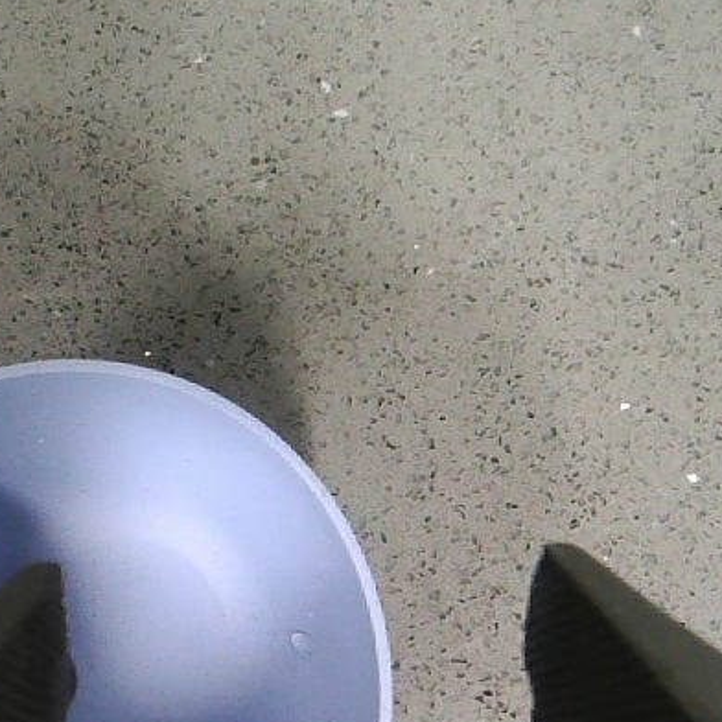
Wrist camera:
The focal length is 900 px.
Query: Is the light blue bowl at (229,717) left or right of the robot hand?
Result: left
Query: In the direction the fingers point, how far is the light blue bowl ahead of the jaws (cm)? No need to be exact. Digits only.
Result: 10
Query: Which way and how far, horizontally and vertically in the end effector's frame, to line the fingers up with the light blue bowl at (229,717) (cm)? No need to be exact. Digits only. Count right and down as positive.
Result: [-2, 11]
